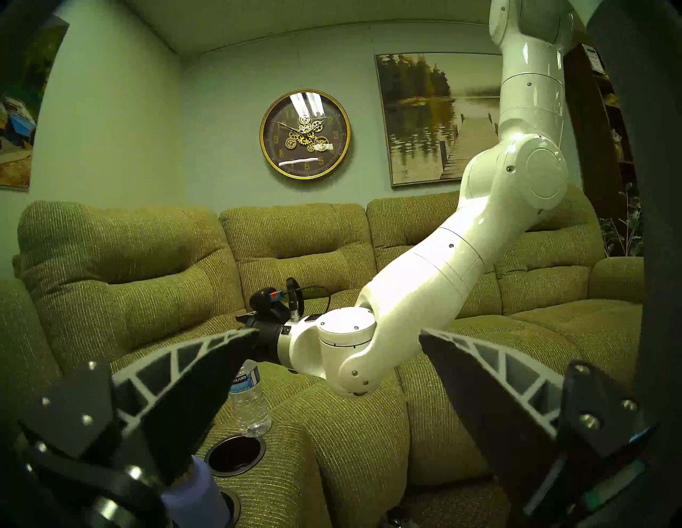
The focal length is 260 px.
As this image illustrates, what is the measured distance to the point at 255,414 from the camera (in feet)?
1.461

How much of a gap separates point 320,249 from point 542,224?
1.206m

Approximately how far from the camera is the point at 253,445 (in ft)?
1.404

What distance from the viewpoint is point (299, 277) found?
1140 millimetres

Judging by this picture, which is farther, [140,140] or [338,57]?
[338,57]

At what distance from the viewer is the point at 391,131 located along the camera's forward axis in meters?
1.643

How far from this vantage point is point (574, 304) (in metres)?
1.042

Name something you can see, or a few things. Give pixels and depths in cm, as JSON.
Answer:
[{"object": "gold-rimmed clock", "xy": [305, 135], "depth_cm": 165.0}]

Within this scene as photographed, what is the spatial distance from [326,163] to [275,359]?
60.08 inches

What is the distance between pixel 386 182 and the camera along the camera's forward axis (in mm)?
1712

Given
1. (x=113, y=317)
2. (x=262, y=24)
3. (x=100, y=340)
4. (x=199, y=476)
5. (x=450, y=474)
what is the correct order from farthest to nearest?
(x=262, y=24), (x=450, y=474), (x=113, y=317), (x=100, y=340), (x=199, y=476)

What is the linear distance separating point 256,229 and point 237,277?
22.9 cm

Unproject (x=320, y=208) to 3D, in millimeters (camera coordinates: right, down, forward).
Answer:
(-91, -274, 1306)

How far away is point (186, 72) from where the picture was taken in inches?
66.37

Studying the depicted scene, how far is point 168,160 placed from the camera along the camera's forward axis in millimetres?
1577

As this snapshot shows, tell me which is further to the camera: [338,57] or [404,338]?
[338,57]

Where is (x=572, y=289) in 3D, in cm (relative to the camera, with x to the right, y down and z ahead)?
(118.5, 13.8, 114.8)

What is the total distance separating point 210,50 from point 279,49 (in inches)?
22.02
